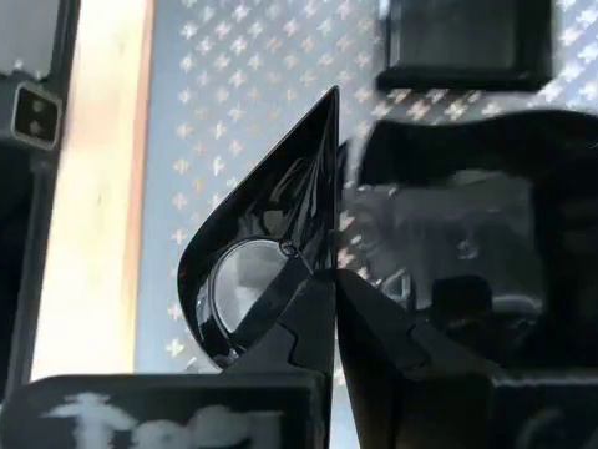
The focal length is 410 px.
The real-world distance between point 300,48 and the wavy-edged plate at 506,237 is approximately 0.118 metres.
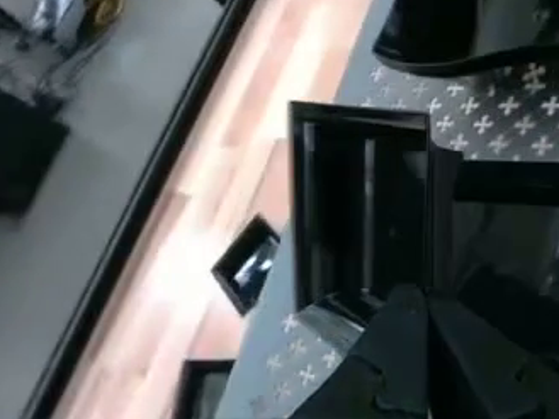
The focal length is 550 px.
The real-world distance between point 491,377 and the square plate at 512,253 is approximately 0.103 metres.
